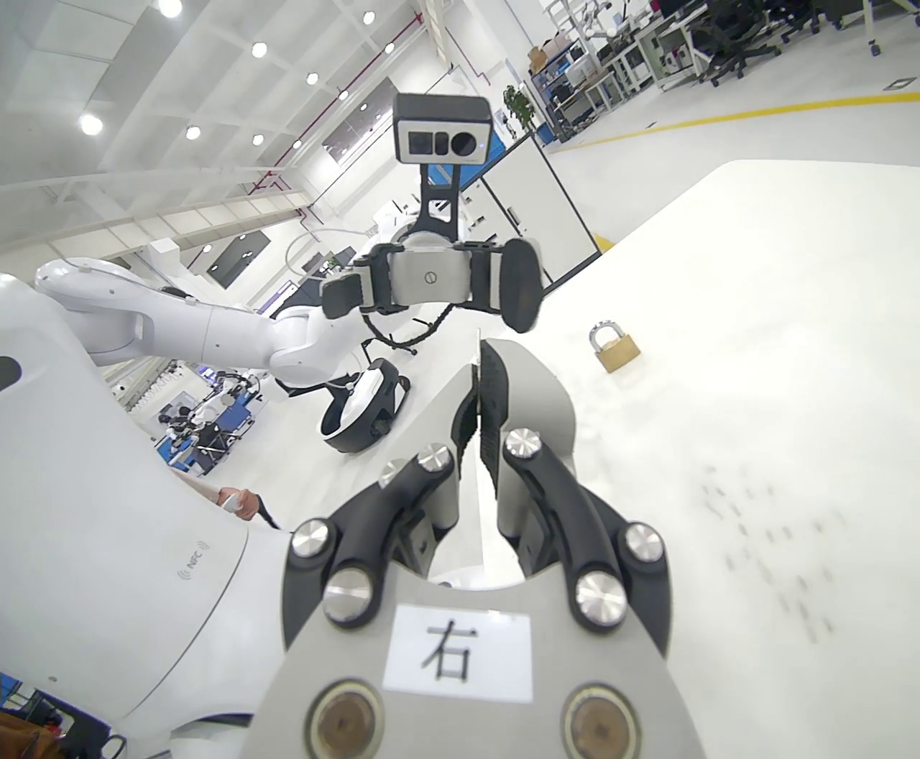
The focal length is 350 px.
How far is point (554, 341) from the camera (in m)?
0.550
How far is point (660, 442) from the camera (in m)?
0.305
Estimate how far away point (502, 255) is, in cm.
21.9
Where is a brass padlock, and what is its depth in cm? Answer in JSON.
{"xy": [614, 354], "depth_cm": 40.2}
